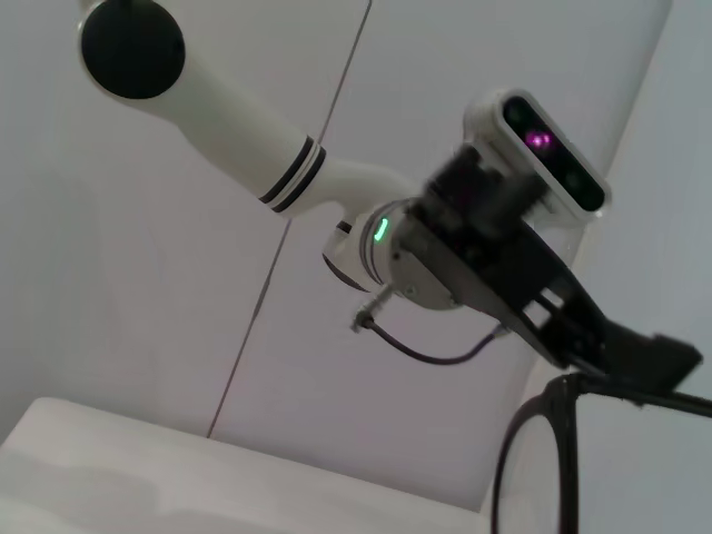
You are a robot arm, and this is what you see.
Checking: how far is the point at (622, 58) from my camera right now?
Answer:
The camera is 77.6 centimeters from the point at (622, 58).
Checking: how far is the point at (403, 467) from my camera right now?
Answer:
The camera is 80.8 centimeters from the point at (403, 467).
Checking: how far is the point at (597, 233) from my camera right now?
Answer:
The camera is 80.8 centimeters from the point at (597, 233).
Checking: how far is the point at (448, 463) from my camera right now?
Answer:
The camera is 82.6 centimeters from the point at (448, 463).
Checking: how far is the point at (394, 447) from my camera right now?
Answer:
The camera is 80.0 centimeters from the point at (394, 447).
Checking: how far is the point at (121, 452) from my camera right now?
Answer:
The camera is 60.9 centimeters from the point at (121, 452).
